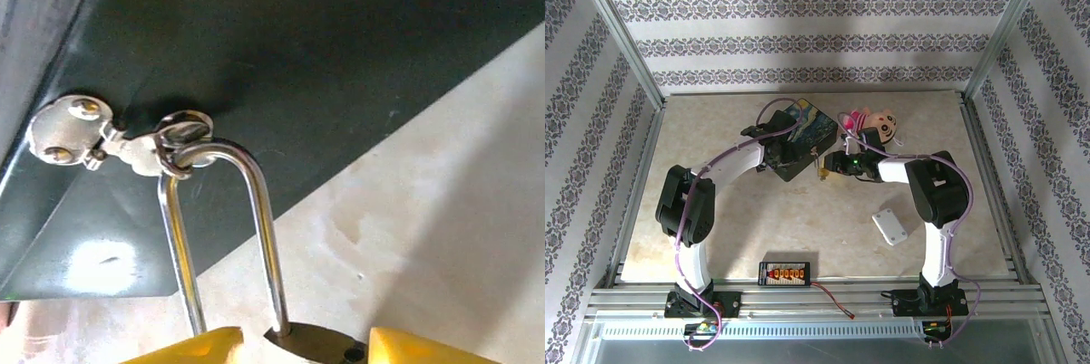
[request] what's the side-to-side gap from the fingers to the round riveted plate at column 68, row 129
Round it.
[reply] 5 centimeters left
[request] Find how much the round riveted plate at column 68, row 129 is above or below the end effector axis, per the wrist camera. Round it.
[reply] 5 centimeters up
